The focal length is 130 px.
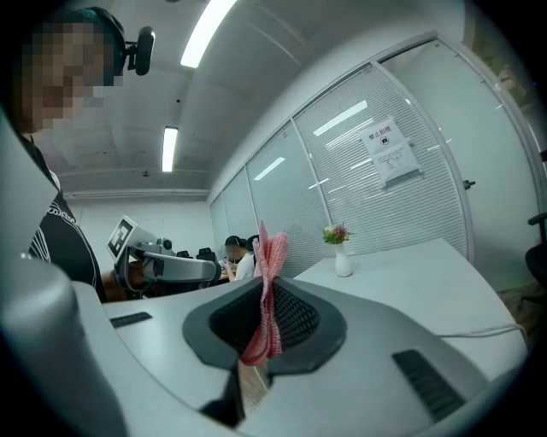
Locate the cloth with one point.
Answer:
[267,290]

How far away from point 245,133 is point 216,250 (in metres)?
3.341

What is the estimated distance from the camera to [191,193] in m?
3.498

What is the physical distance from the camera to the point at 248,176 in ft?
7.528

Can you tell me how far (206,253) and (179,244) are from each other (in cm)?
83.8

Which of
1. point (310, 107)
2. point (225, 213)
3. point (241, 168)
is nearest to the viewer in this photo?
point (310, 107)

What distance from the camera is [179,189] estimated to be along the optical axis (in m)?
3.170

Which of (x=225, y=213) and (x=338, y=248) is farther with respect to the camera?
(x=225, y=213)

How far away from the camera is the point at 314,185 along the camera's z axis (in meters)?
1.349

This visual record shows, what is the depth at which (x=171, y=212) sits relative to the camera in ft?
10.950

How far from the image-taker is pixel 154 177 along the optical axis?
2983 millimetres

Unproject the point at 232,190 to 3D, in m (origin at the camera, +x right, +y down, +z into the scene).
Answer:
(-0.823, -0.517, 2.770)

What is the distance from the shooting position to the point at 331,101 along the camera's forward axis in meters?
1.082

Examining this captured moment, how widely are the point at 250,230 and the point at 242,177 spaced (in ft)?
3.499

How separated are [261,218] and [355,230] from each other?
136.4cm

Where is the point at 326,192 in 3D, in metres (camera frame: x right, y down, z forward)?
(0.579, -0.221, 1.242)

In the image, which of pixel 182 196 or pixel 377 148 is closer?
pixel 377 148

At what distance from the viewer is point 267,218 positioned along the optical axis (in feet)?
6.413
